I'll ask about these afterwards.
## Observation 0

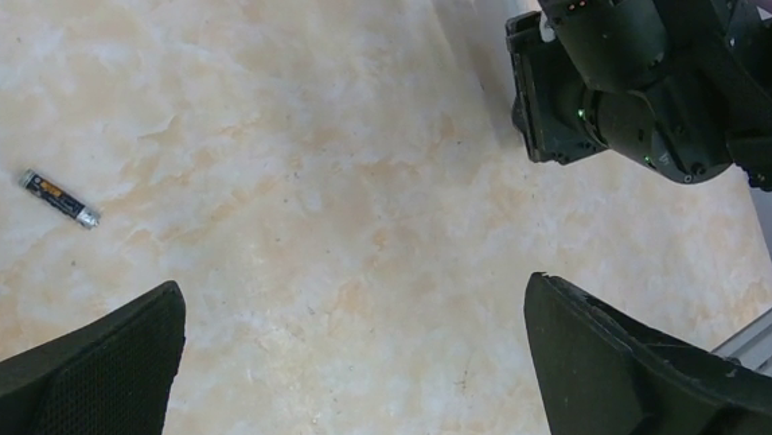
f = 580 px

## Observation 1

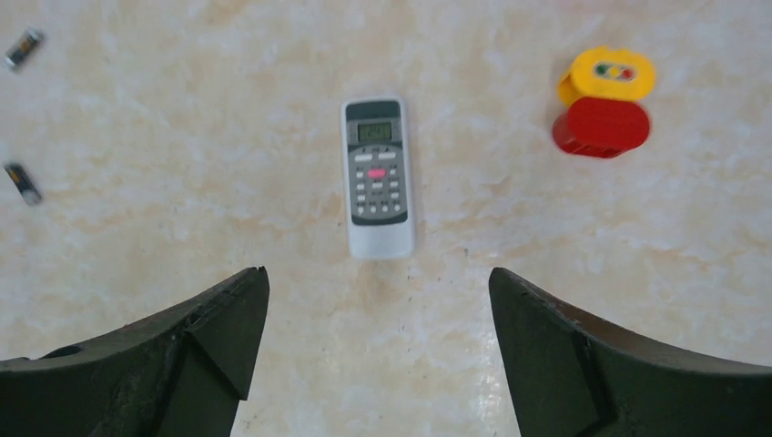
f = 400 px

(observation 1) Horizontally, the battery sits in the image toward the left.
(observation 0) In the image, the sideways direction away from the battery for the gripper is right.
